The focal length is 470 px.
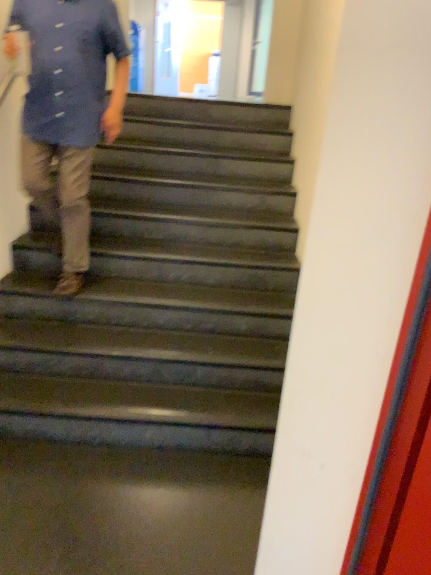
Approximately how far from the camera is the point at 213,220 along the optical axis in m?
2.97

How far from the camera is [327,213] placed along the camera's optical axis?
85 centimetres

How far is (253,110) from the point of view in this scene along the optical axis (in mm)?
3730

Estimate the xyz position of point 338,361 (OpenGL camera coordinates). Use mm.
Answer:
(220, -142, -841)

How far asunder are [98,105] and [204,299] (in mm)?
1115

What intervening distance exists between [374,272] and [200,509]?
4.86 ft

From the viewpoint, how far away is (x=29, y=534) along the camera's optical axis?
1.71 meters

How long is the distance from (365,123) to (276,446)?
70 cm

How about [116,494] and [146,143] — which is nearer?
[116,494]

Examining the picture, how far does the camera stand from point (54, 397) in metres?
2.20

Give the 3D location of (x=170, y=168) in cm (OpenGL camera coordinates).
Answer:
(-30, 76, -321)

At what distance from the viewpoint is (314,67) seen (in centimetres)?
280

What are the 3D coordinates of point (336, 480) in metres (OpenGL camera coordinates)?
(0.22, -0.37, -0.87)

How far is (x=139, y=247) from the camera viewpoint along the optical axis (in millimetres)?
2855

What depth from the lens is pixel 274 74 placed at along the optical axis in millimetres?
4148

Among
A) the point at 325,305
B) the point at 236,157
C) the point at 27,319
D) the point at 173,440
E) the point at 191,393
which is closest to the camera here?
the point at 325,305

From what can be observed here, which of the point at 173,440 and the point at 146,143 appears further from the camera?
the point at 146,143

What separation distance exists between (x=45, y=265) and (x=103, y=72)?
1076mm

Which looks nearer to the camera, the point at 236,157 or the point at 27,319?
the point at 27,319

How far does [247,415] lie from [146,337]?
2.16ft

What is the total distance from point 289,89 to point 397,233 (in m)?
3.52

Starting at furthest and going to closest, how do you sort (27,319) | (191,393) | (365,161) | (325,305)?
1. (27,319)
2. (191,393)
3. (325,305)
4. (365,161)

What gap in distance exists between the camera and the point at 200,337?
8.16 ft
